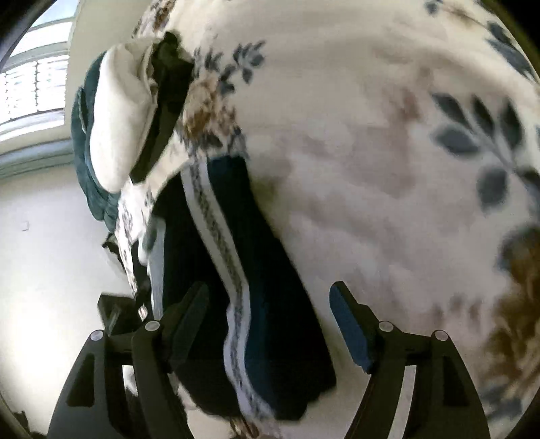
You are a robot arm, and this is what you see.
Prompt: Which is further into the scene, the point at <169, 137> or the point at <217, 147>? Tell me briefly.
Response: It would be the point at <169, 137>.

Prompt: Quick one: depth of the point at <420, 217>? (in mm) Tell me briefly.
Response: About 91 mm.

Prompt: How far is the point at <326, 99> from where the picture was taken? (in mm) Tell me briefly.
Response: About 117 mm.

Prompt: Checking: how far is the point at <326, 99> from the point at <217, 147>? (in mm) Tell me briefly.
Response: roughly 128 mm

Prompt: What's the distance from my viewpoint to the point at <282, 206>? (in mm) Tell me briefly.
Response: Estimated at 156 mm.

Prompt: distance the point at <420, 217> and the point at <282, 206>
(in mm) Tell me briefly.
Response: About 97 mm apart.

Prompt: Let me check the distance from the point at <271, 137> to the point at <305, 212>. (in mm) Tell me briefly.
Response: roughly 66 mm

